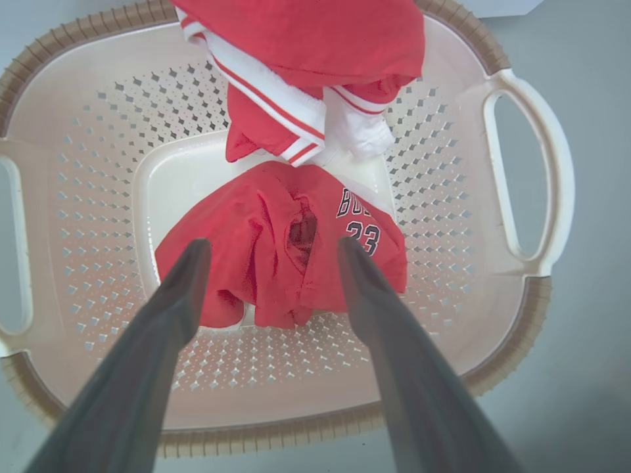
Q: what depth is the red jersey at (270, 217) at
[A] 16.8 inches
[B] 64.7 inches
[C] 33.0 inches
[D] 8.6 inches
A: D
Q: The spot at pixel (63, 238) vs the spot at pixel (223, 420): is the first one nearer the camera?
[A] No
[B] Yes
A: A
Q: Depth estimate for the spot at pixel (630, 47), please.
[A] 10.1 inches
[B] 15.4 inches
[C] 23.5 inches
A: B
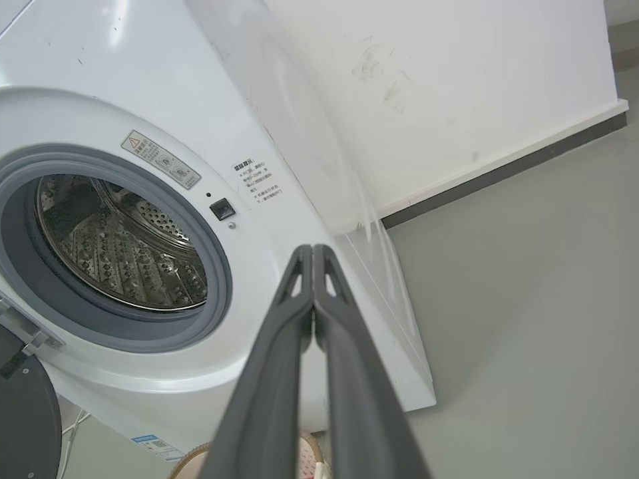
Q: what depth is the spot at pixel (413, 35) at
[A] 30.8 inches
[B] 17.1 inches
A: A
Q: The spot at pixel (337, 149) vs the spot at pixel (188, 66): is the first one nearer the camera?
[A] Yes
[B] No
A: B
Q: Depth estimate for the spot at pixel (83, 356), please.
[A] 60.4 inches
[B] 36.1 inches
[C] 21.6 inches
A: C
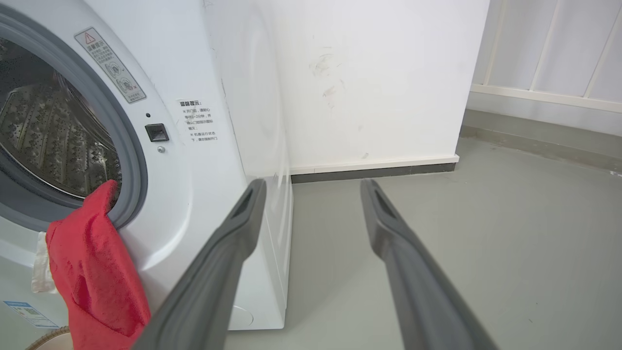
Q: what depth is the dark baseboard at (374, 170) at
[A] 160.1 inches
[B] 19.7 inches
[C] 39.6 inches
[D] 79.6 inches
A: C
Q: The spot at pixel (470, 106) vs the spot at pixel (359, 239): is the first one nearer the camera?
[A] Yes
[B] No
A: B
Q: Depth estimate for the spot at pixel (413, 64), please.
[A] 47.4 inches
[B] 31.9 inches
A: B
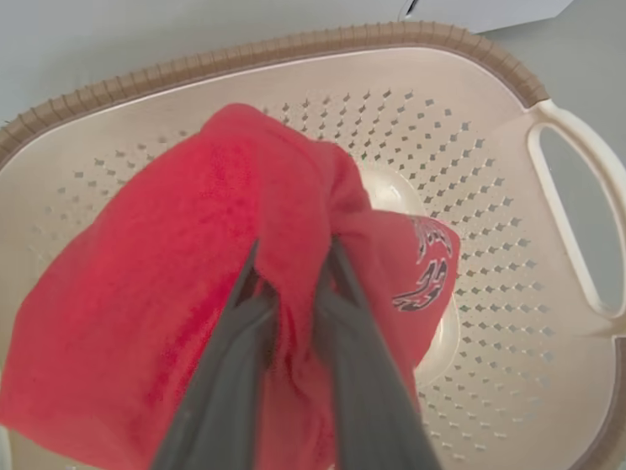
Q: what depth is the cream basket at (578, 181) at
[A] 29.6 inches
[B] 14.5 inches
A: B
Q: The spot at pixel (9, 188) vs the spot at pixel (474, 210): is the first one nearer the camera?
[A] Yes
[B] No
A: A
Q: Depth estimate for the spot at pixel (340, 14), please.
[A] 3.5 inches
[B] 10.6 inches
[C] 6.1 inches
[D] 18.4 inches
A: B
